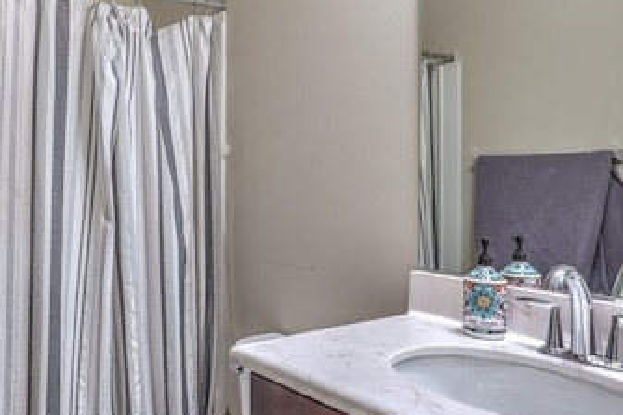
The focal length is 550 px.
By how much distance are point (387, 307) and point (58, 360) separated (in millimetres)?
923

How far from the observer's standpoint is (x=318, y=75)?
1.63 metres

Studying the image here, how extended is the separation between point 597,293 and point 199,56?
1328mm

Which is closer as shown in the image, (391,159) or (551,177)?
(551,177)

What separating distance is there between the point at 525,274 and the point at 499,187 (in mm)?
202

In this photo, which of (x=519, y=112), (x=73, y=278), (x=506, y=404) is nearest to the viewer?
(x=506, y=404)

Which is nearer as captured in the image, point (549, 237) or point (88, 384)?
point (549, 237)

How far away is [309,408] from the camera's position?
35.0 inches

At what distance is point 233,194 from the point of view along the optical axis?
1.93 metres

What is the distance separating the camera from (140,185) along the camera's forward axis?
166 cm

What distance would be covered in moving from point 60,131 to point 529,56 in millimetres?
1195

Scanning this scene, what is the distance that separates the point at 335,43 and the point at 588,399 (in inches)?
41.1

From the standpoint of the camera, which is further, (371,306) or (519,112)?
(371,306)

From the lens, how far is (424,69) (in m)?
1.41

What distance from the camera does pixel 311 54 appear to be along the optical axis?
1.65 m

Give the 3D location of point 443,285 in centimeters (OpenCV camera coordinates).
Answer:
(29, 18, 135)

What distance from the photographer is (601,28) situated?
46.0 inches

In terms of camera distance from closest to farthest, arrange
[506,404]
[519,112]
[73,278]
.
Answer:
[506,404]
[519,112]
[73,278]

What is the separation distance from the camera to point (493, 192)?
1.32m

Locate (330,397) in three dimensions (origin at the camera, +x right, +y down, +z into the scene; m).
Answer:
(0.02, 0.29, 0.85)

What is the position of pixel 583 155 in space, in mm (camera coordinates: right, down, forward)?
(527, -105, 1200)

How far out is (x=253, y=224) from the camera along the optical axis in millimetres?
1859

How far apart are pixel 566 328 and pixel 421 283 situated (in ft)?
1.05
